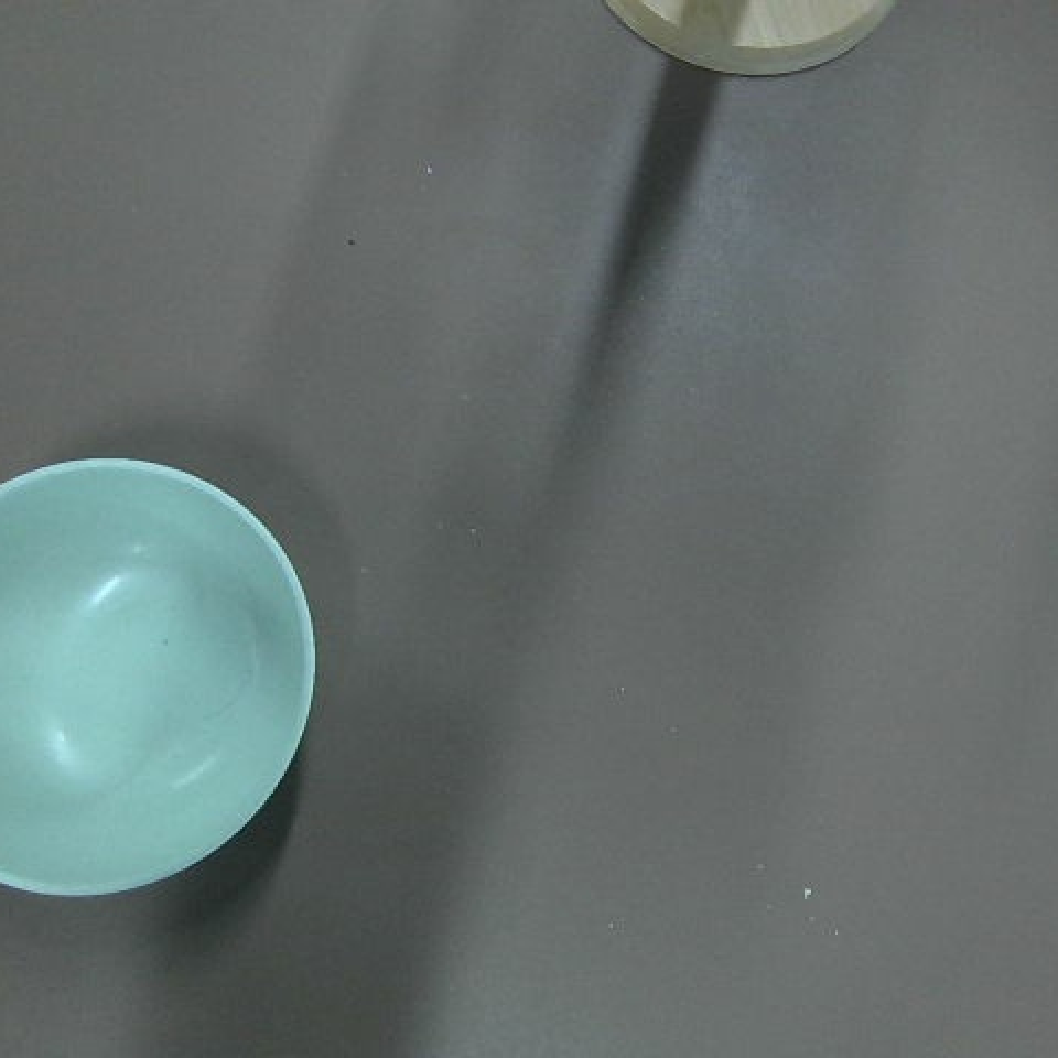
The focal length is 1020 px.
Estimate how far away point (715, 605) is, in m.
0.394
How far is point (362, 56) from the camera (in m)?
0.421
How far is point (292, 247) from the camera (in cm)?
40.4
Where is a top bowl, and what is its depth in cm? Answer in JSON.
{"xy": [102, 651], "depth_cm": 36.8}
